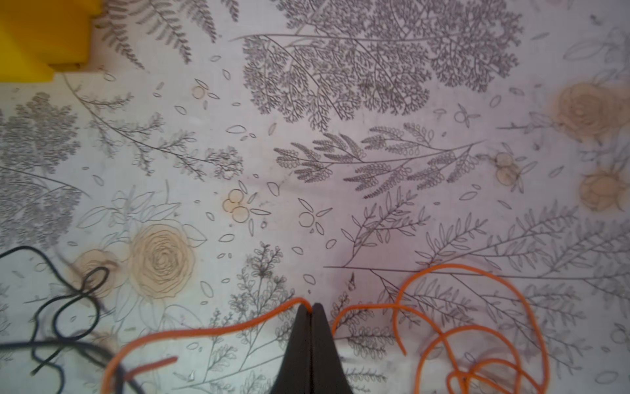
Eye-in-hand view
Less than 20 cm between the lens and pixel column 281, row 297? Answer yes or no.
Yes

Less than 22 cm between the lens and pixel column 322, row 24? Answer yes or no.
Yes

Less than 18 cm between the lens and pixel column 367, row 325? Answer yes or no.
Yes

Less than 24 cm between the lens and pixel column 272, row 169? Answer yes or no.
Yes

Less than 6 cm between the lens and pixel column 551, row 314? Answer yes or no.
No

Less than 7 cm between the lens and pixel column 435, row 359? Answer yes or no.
No

